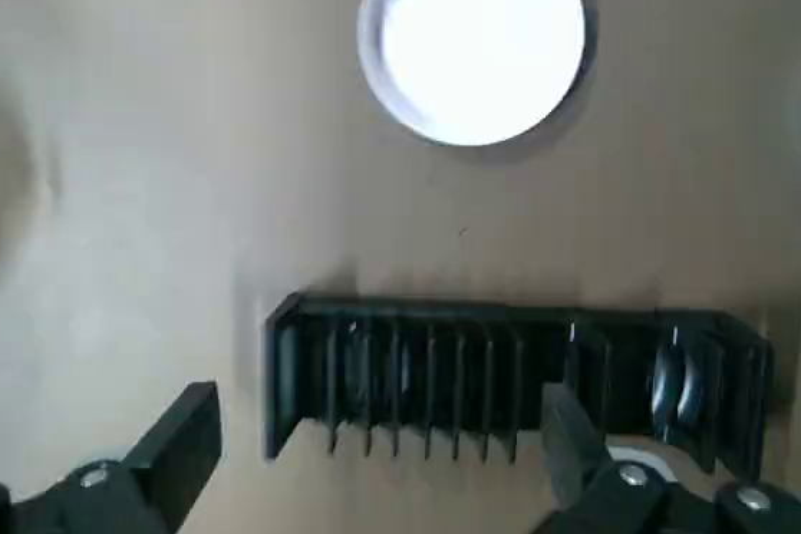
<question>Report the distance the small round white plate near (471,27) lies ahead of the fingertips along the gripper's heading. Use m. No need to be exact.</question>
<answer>Around 0.35 m</answer>
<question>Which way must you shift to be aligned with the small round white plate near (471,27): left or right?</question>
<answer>Right</answer>
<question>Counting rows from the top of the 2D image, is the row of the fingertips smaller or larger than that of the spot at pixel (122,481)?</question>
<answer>Smaller</answer>
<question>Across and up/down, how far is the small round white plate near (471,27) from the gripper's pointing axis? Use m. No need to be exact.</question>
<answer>Right 0.06 m, up 0.16 m</answer>
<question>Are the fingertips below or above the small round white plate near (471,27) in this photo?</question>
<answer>Below</answer>
